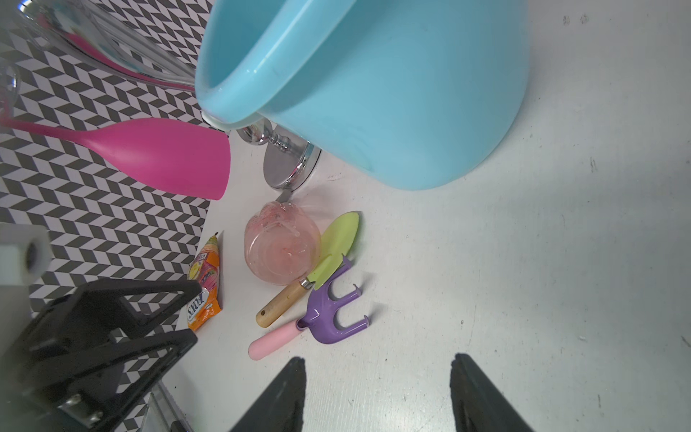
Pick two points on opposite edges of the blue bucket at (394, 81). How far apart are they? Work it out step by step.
Physical span ≈ 20.7 cm
Edges: (196, 94), (523, 94)
Span in the image = 523 − 196 = 327 px
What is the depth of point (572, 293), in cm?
15.5
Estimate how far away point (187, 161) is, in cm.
26.5
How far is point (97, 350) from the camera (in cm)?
17.1
